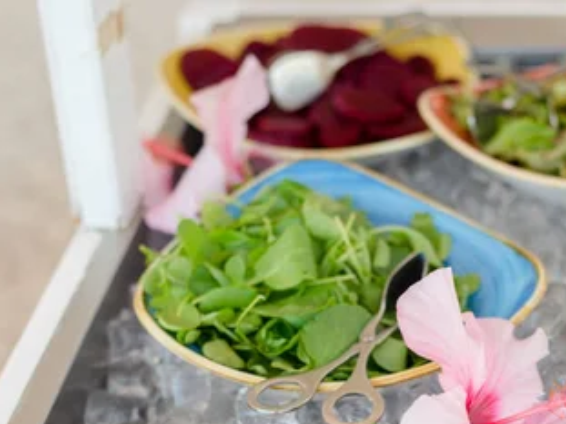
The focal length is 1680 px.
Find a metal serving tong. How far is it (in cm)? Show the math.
Position in the image: (359, 350)
Edge pixels: (283, 412), (426, 262)
Apparent size = √((426 − 283)² + (412 − 262)²) = 207 px
True size ≈ 13.1 cm
Depth = focal length × true size / apparent size = 1680 × 13.1 / 207 = 106.3 cm
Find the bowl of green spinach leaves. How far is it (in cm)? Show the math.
Position in the image: (315, 273)
Edge pixels: (133, 299), (526, 252)
Apparent size = √((526 − 133)² + (299 − 252)²) = 396 px
True size ≈ 26.9 cm
Depth = focal length × true size / apparent size = 1680 × 26.9 / 396 = 114.1 cm
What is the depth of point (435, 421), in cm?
96.2
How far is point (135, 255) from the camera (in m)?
1.242
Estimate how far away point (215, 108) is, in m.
1.270
